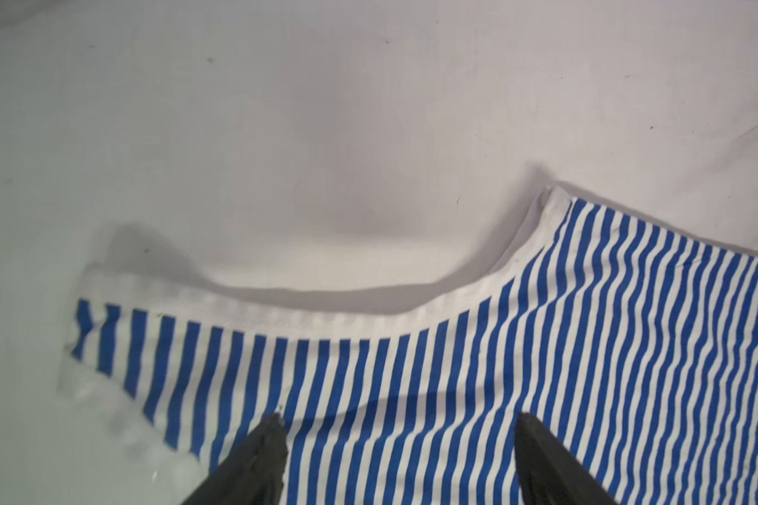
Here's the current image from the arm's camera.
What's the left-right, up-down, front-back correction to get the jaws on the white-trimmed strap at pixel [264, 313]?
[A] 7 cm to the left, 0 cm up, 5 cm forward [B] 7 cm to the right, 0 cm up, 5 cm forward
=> A
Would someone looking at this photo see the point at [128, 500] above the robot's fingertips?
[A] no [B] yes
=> A
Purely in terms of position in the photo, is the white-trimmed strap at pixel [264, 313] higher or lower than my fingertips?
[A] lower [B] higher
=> B
